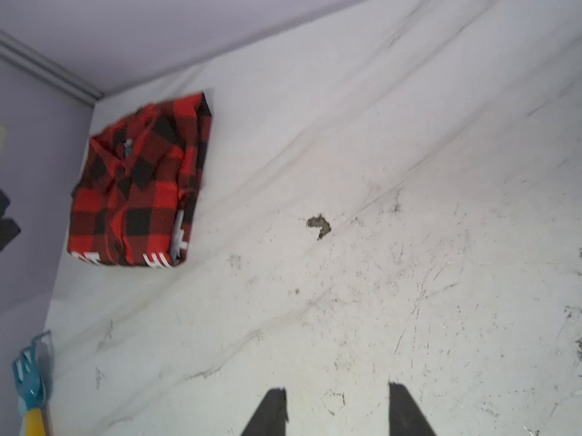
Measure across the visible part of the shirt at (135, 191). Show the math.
Real span ~ 21.8 cm
Edges: (122, 265), (151, 104)
Span in pixels = sqrt((151 - 122)**2 + (265 - 104)**2) = 164 px
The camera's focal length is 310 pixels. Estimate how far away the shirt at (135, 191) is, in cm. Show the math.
Distance = focal length * real span / span in pixels = 310 * 21.8 / 164 = 41.2 cm
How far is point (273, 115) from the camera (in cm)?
41.2
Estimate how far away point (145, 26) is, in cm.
48.1
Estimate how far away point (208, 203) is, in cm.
42.6
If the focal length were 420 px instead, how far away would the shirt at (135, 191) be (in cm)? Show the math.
Distance = focal length * real span / span in pixels = 420 * 21.8 / 164 = 55.8 cm
